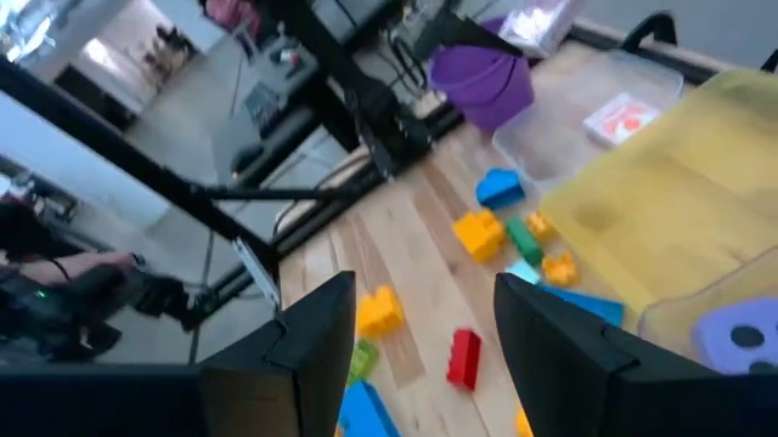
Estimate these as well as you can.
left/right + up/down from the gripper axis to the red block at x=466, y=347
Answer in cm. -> 7.6 cm right, 24.0 cm down.
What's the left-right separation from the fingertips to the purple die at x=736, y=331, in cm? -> 23.7 cm right.
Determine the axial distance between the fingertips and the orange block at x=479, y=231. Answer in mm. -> Around 407 mm.
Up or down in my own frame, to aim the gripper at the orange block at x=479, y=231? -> Down.
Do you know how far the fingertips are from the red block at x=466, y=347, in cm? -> Around 37.5 cm.
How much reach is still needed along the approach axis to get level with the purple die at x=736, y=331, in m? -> Around 0.139 m.
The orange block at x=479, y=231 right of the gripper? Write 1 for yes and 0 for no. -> 1
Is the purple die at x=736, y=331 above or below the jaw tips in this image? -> Below.
